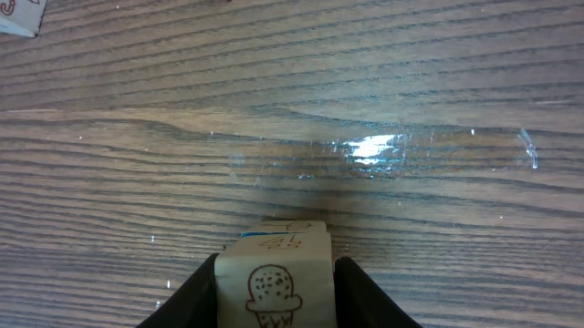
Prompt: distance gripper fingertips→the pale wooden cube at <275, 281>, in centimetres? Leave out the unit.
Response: 1.9

